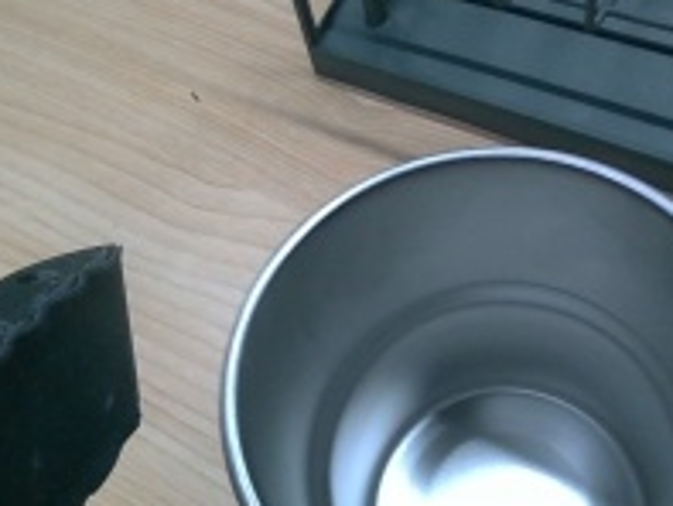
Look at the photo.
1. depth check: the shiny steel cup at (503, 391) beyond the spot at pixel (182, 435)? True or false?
False
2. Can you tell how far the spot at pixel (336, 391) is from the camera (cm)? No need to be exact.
About 15 cm
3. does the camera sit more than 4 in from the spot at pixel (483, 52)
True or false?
True
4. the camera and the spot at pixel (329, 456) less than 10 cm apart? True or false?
False
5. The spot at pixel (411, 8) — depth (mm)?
About 249 mm
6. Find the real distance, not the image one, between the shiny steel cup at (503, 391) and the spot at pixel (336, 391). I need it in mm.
About 43 mm
